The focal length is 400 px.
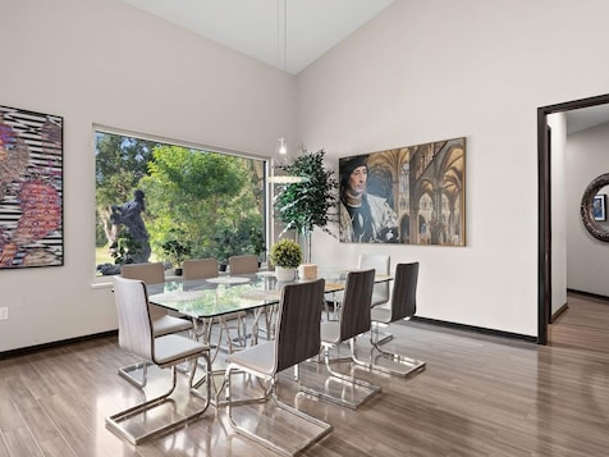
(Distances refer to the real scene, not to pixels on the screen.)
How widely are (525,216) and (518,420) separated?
245cm

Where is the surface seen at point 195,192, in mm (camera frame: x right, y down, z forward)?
(-1499, -486, 5315)

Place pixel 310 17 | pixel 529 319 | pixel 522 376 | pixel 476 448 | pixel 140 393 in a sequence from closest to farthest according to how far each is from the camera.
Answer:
pixel 476 448 → pixel 140 393 → pixel 522 376 → pixel 529 319 → pixel 310 17

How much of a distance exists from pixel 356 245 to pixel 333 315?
115 cm

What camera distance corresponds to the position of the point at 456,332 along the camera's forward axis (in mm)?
4785

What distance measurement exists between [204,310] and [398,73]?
4.32 metres

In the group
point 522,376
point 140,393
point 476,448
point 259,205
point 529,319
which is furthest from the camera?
point 259,205

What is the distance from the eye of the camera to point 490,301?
465 cm

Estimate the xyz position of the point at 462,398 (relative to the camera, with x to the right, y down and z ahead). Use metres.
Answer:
(1.14, 1.24, 2.95)

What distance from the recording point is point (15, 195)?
3598 mm

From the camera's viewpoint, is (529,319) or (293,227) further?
(293,227)

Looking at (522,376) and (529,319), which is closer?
(522,376)

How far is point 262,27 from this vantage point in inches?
209

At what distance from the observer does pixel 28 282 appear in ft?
12.1

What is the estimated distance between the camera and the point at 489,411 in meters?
2.75

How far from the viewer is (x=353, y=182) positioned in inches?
229

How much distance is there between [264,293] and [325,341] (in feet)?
1.85

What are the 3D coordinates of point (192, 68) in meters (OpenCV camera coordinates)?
(-1.48, -2.09, 5.14)

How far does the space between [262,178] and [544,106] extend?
377 cm

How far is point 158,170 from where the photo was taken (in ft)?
16.1

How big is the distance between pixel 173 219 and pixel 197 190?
1.86ft

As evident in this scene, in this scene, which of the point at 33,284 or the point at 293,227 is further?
the point at 293,227

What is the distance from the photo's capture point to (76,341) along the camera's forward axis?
4.05 meters
